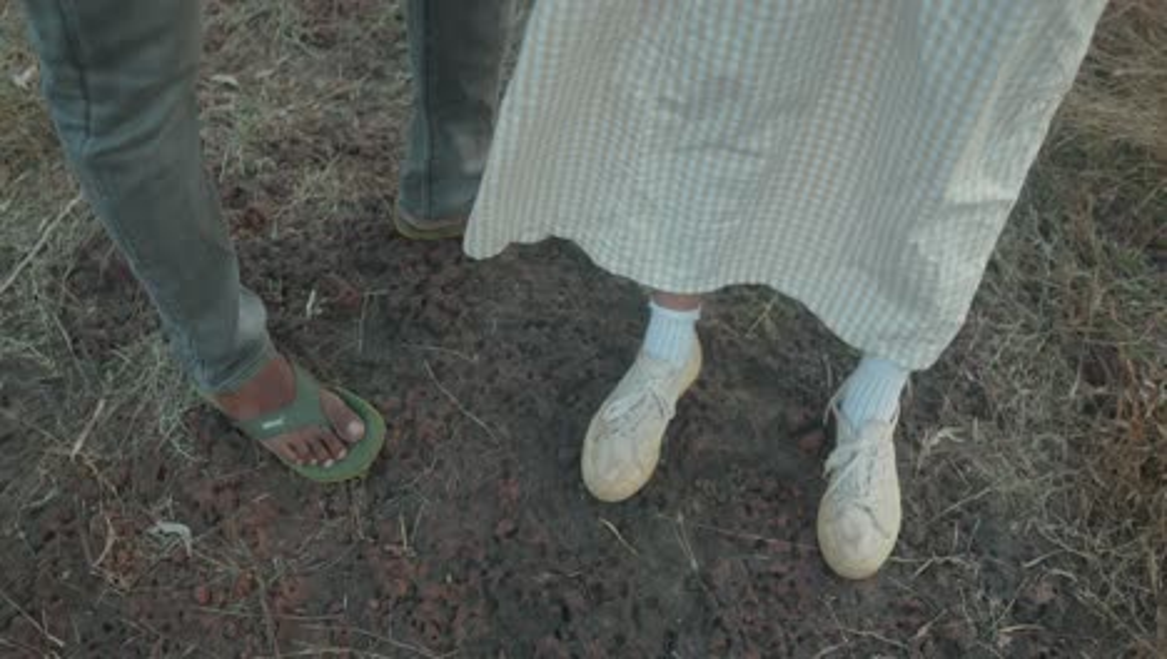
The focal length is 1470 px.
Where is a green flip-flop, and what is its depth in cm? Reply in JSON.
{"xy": [317, 418], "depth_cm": 201.5}
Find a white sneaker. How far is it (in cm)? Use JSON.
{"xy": [634, 425], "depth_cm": 203.1}
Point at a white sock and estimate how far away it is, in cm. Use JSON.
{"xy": [874, 390], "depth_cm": 198.2}
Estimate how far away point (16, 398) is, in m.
2.145
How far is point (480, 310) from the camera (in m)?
2.231
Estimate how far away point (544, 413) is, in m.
2.132
